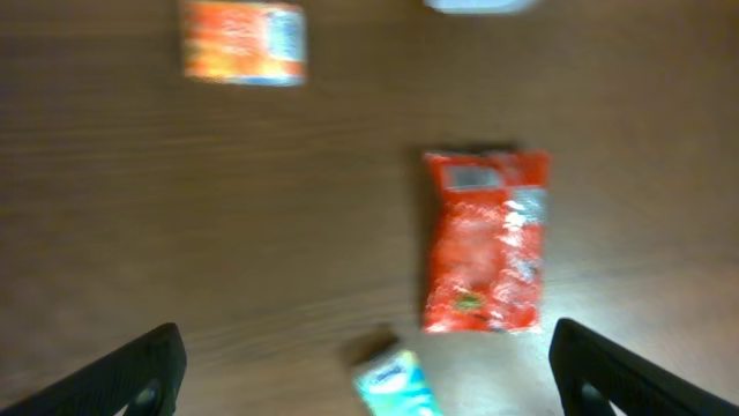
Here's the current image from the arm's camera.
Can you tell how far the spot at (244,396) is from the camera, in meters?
0.319 m

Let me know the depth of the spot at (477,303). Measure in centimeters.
33.2 cm

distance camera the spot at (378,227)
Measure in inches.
13.0 in

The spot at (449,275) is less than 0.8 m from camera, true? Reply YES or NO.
YES

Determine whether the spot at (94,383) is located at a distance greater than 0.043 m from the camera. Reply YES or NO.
YES

